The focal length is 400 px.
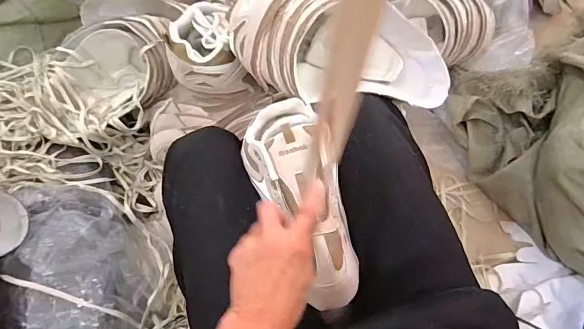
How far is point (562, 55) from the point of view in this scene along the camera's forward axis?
32.03 inches

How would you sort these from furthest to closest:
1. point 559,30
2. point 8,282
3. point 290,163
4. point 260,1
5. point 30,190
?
point 559,30 > point 30,190 > point 8,282 > point 260,1 > point 290,163

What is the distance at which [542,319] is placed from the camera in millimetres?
697

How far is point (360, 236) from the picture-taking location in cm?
48.2

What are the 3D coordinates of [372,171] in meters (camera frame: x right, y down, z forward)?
(0.097, 0.009, 0.487)

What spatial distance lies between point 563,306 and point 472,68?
1.677 ft

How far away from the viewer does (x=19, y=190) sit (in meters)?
0.76

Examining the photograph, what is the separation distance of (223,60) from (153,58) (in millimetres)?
295

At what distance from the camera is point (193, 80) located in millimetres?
604

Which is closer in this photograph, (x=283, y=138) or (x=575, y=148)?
(x=283, y=138)

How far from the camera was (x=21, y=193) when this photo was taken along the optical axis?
0.76m

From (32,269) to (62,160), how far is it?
0.25 m

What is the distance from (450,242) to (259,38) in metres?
0.35

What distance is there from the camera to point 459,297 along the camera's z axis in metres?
0.42

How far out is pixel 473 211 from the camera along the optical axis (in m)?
0.84

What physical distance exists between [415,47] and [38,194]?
2.356 feet

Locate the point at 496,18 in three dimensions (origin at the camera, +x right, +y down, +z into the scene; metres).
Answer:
(0.477, -0.339, 0.933)

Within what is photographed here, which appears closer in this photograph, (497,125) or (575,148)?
(575,148)

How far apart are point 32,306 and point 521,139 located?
3.123 feet

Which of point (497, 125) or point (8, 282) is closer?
point (8, 282)

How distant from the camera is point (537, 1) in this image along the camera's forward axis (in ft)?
3.27

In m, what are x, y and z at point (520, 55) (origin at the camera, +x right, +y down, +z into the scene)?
(0.501, -0.239, 0.879)

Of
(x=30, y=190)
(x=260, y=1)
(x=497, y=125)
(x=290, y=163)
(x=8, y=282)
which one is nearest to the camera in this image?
(x=290, y=163)
